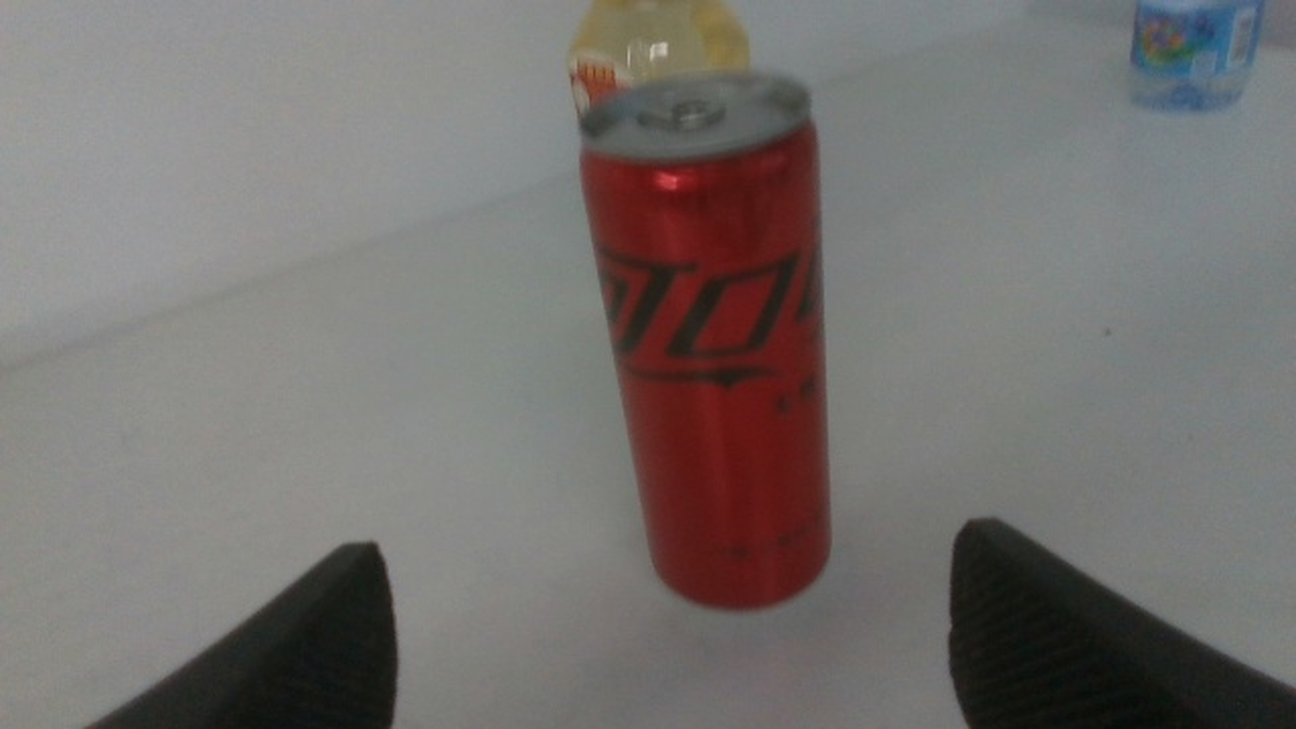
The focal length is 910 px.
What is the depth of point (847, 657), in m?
0.255
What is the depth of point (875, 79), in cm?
68.8
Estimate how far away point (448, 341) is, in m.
0.442
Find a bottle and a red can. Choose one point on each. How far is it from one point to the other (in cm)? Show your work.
Bottle: pixel (1195, 33), depth: about 51.5 cm
Red can: pixel (699, 158), depth: about 18.8 cm
Difference in the image plane: about 32.7 cm
Depth difference = 51.5 - 18.8 = 32.7 cm
Straight-line distance = sqrt(difference in the image plane^2 + depth difference^2) = sqrt(32.7^2 + 32.7^2) = 46.2 cm
